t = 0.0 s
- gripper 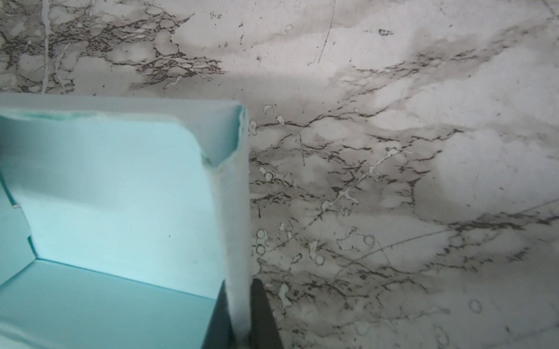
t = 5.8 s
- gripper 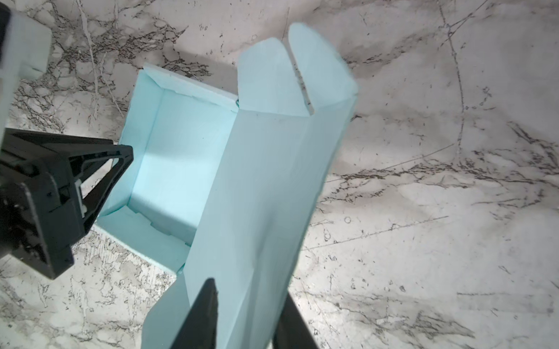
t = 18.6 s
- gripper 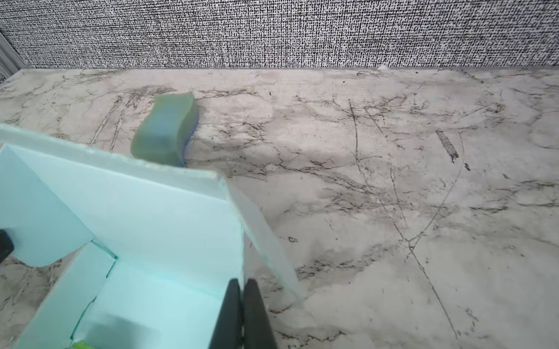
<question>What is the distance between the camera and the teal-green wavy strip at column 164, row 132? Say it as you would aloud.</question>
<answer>Twenty-eight centimetres.</answer>
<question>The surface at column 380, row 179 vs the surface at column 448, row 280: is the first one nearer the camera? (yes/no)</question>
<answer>No.</answer>
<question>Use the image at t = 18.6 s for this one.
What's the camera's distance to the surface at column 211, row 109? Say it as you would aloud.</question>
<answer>Thirty-five centimetres.</answer>
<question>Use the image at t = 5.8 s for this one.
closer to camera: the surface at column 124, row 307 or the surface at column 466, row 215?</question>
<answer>The surface at column 466, row 215.</answer>
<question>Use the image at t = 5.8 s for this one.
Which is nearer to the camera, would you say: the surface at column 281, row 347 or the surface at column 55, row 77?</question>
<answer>The surface at column 281, row 347.</answer>
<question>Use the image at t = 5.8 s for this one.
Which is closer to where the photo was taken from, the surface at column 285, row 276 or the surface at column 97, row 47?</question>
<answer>The surface at column 285, row 276.</answer>
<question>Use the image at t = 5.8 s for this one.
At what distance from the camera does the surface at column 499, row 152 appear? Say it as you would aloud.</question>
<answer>Twenty-one centimetres.</answer>
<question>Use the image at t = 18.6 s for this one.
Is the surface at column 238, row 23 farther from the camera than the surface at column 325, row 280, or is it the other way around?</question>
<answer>The surface at column 238, row 23.</answer>
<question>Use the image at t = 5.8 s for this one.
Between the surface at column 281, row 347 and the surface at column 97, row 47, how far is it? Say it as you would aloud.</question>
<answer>Thirty-four centimetres.</answer>
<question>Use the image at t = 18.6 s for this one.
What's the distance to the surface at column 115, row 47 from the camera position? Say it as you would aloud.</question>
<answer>Forty-five centimetres.</answer>
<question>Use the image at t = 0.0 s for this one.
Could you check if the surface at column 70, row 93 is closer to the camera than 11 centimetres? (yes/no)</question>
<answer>No.</answer>
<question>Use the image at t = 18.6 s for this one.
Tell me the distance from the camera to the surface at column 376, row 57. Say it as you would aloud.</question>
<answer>Forty-two centimetres.</answer>
